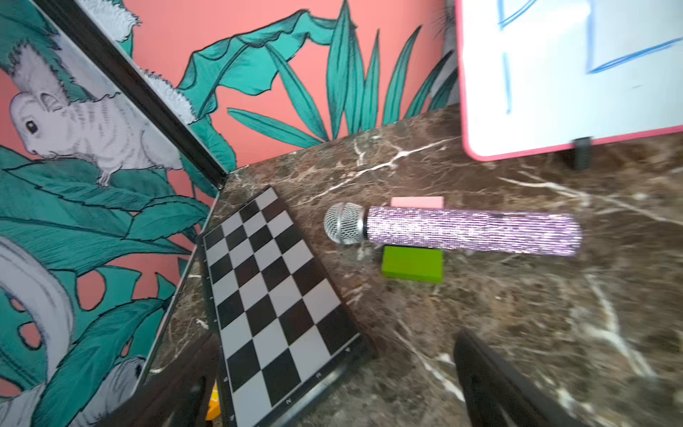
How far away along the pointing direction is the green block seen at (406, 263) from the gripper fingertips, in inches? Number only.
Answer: 5.4
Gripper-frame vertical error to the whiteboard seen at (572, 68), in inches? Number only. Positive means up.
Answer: 3.8
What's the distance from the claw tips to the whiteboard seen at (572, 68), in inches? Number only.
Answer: 13.0
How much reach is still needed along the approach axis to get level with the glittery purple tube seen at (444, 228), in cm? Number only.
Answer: 14.2
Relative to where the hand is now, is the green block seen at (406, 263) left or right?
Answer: right
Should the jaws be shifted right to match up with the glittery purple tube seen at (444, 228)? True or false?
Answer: true
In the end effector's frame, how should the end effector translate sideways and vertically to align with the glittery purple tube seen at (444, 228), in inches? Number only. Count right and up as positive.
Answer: [4.3, -1.5]
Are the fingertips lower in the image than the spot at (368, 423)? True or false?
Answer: false
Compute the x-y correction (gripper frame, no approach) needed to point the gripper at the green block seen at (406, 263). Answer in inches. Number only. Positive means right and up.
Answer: [3.0, -2.9]
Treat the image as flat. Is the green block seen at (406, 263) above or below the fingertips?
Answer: above
